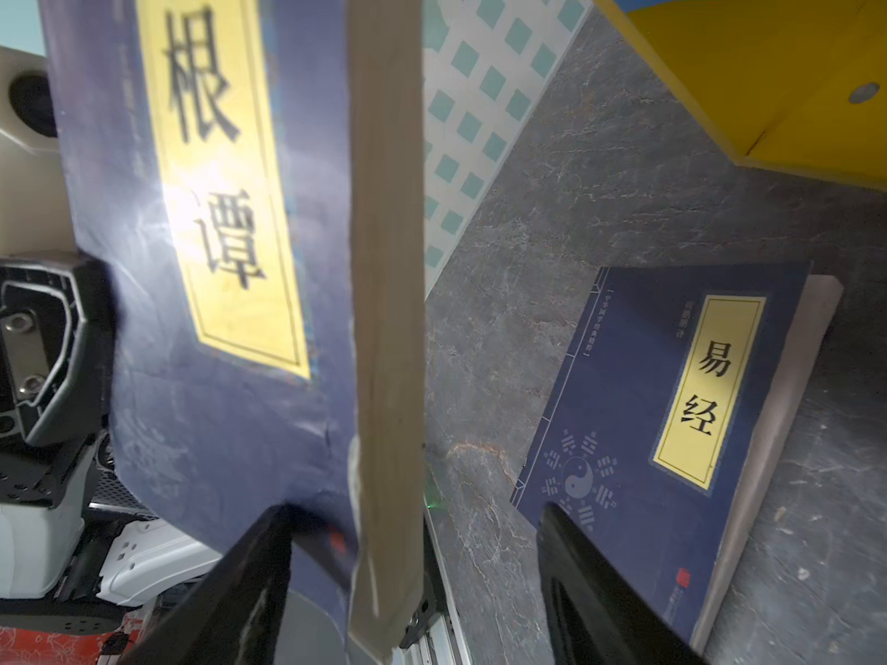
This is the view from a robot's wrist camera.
**Suppose the right side of the image were blacked out. Would the navy book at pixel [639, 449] be hidden?
A. yes B. no**
A

**To group a napkin with the navy book, which side of the photo, left or right, should it be placed on?
A. right B. left**
A

